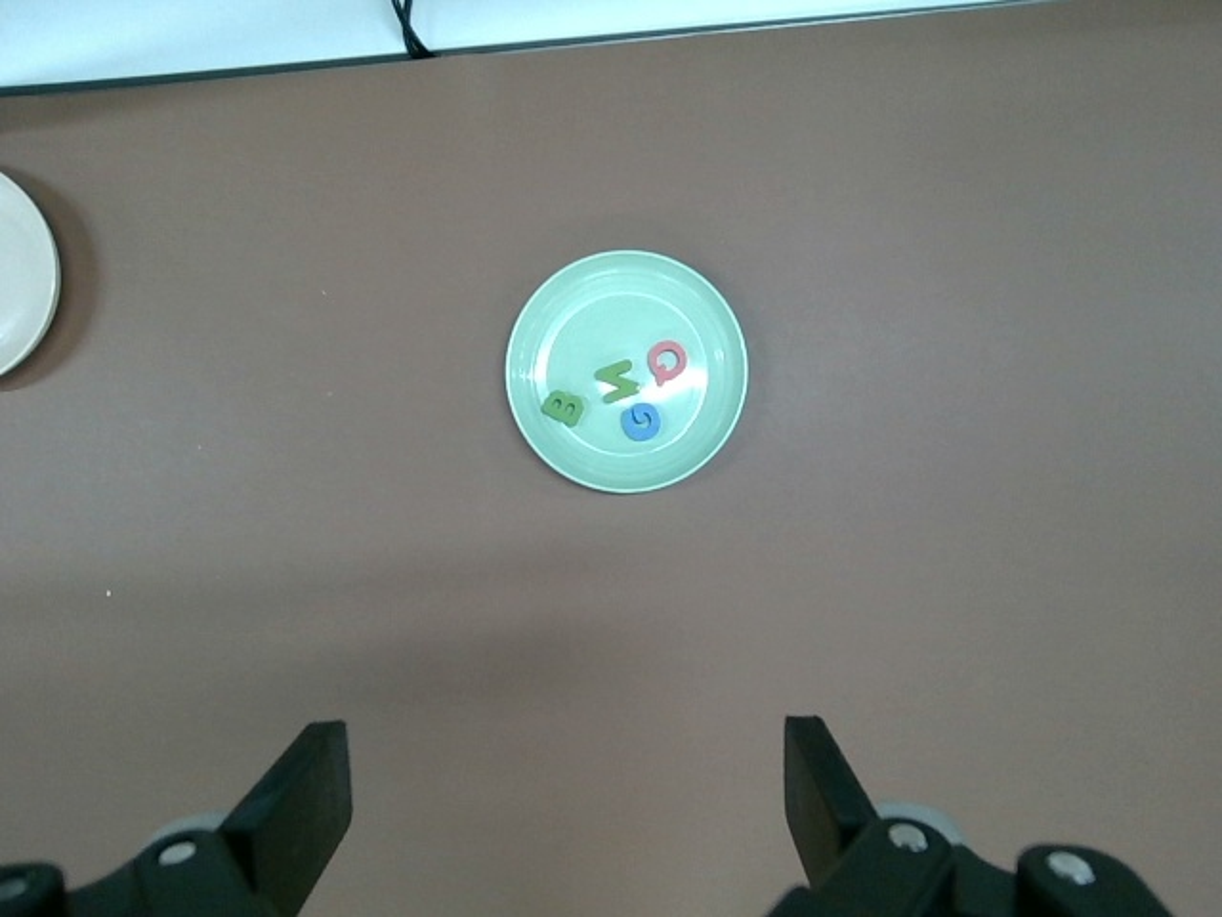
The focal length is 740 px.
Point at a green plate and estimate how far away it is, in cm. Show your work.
Location: (625, 362)
Opposite edges: (506, 371), (747, 371)
Size in the image = 747 - 506 = 241 px
Real size ~ 19.7 cm
Depth = focal length * real size / size in the image = 740 * 19.7 / 241 = 60.5 cm
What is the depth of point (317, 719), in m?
0.637
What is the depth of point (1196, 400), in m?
0.618
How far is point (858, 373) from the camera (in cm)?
62.4
